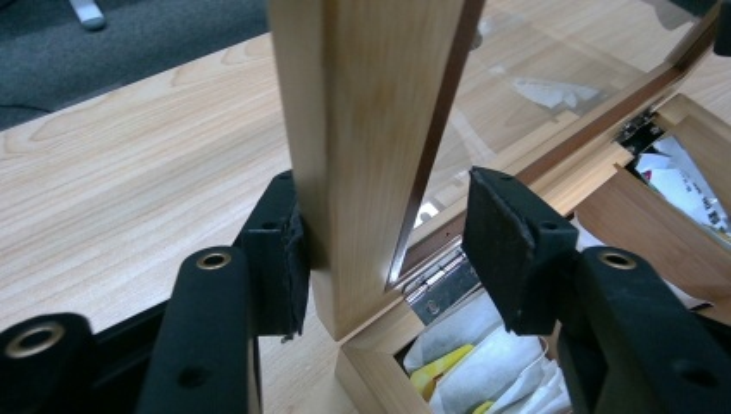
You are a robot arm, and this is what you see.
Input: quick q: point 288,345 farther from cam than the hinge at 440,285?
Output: Yes.
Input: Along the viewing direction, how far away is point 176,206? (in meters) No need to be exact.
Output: 0.22 meters.
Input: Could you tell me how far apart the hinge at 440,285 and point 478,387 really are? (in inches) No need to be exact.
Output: 2 inches.
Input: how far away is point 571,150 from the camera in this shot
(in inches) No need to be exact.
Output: 7 inches.
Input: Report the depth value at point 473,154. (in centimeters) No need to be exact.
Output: 27 centimeters.
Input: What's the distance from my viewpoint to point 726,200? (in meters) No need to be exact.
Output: 0.20 meters.
